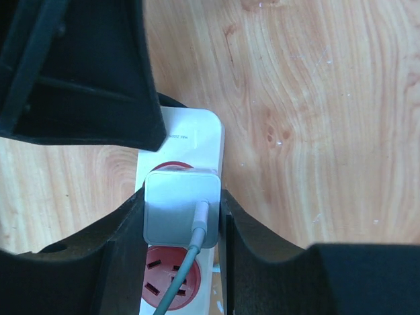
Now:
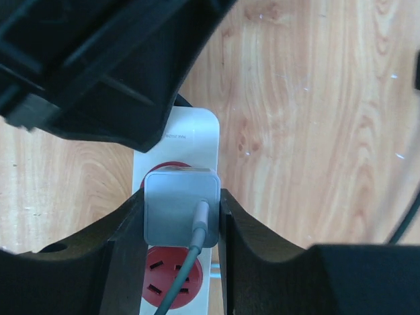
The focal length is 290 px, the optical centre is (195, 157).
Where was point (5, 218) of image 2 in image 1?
hidden
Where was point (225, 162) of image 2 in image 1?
[257, 156]
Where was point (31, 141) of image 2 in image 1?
[76, 171]
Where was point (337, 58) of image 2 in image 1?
[358, 20]
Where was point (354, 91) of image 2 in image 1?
[389, 49]
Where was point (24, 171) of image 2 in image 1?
[75, 199]
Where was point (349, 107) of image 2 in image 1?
[388, 68]
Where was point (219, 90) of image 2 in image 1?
[233, 87]
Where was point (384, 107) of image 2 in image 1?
out of view
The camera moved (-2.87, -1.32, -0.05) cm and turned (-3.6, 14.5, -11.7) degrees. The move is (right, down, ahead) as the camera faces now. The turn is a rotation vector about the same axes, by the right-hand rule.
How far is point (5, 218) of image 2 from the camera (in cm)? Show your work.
Same point in image 1: hidden, so can't triangulate
Depth ≈ 16.8 cm
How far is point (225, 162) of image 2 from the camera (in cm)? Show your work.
Same point in image 1: (257, 156)
Lens distortion: small
With the camera's turn undone = (257, 156) rotated by (3.6, -14.5, 11.7) degrees = (184, 143)
Parallax in x = 184 - 225 = -41 px
Pixels from centre = 184 - 195 = -11 px
Depth = (focal length * move right - pixels from centre * move ahead) / parallax = (290 * (-2.87) - (-11) * (-0.05)) / (-41) = (-832.3 - 0.55) / (-41) = -832.85 / (-41) = 20.3 cm
